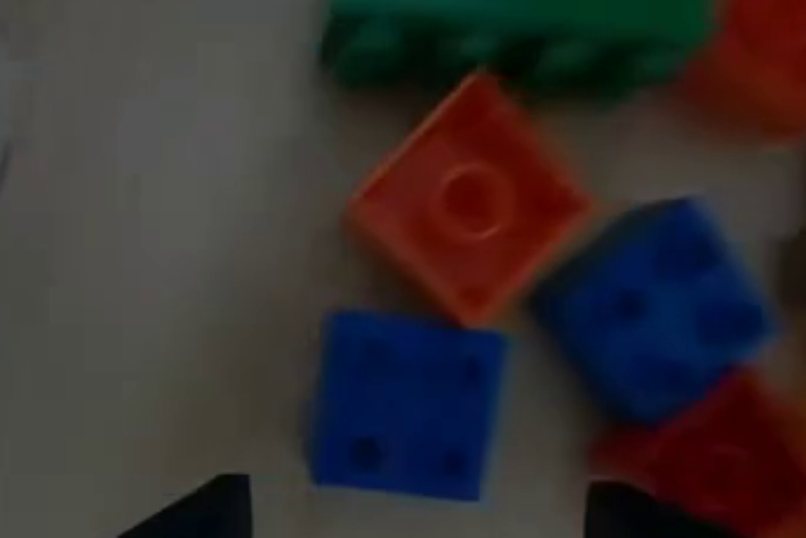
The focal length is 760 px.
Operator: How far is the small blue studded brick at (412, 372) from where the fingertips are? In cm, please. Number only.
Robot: 3
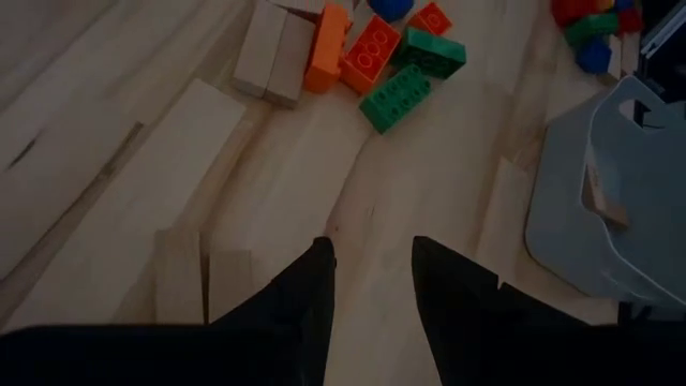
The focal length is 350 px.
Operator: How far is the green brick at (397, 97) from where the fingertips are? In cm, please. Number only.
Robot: 22
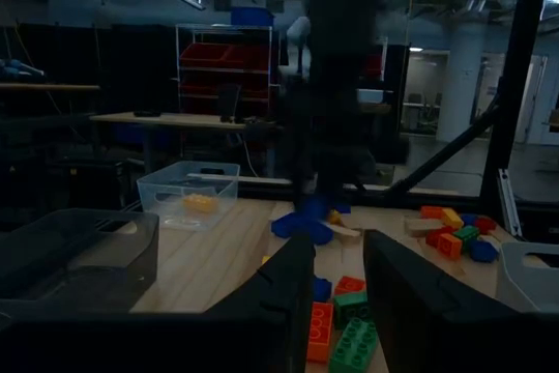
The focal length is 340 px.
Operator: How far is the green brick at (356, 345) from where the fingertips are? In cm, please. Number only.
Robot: 25
